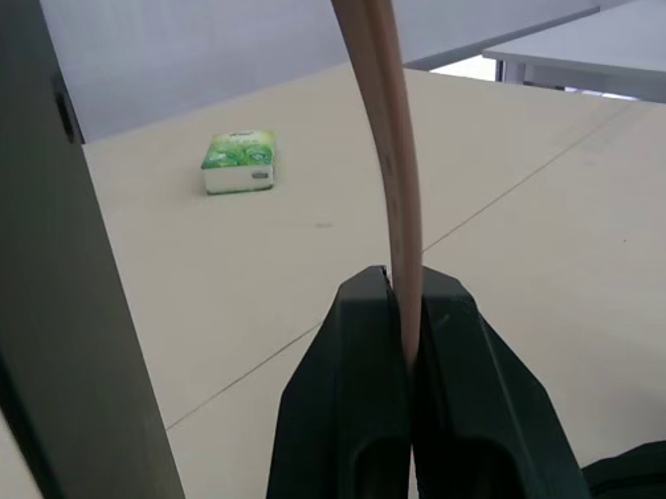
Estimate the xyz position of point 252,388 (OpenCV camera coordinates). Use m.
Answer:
(-0.040, 0.069, 0.265)

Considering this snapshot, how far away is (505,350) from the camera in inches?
2.68

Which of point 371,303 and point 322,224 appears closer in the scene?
point 371,303

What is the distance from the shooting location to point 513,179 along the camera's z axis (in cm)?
43.4

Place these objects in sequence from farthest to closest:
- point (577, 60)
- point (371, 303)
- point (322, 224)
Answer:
point (577, 60), point (322, 224), point (371, 303)

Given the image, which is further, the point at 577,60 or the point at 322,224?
the point at 577,60

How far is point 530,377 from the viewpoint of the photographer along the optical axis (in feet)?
0.216

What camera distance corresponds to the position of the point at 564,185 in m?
0.413

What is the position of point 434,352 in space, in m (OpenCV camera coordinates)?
(0.013, 0.013, 0.067)

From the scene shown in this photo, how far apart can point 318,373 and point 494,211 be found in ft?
1.143

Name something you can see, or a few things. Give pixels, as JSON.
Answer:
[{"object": "hanging strap", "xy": [381, 110]}]

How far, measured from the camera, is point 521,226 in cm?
36.7

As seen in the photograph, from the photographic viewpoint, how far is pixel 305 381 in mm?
68

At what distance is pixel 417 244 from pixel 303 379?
0.076 feet

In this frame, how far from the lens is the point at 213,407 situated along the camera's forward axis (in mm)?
258

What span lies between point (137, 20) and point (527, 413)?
2.509ft

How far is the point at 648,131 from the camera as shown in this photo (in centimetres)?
49.4

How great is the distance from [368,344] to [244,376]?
0.218 metres
